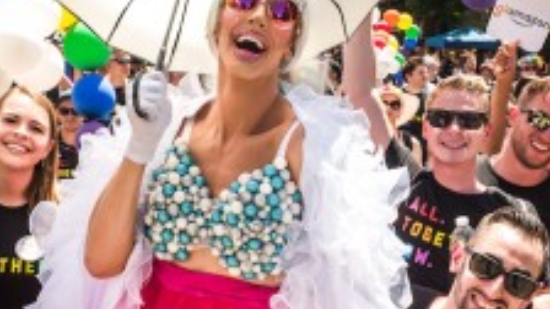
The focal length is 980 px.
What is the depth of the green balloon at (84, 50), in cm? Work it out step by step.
Endpoints: (64, 34), (105, 66)
Real size ≈ 31.3 cm
Size in pixels = √((105 − 64)² + (66 − 34)²) = 52 px
Distance from the camera = focal length × real size / size in pixels = 980 × 31.3 / 52 = 589.9 cm
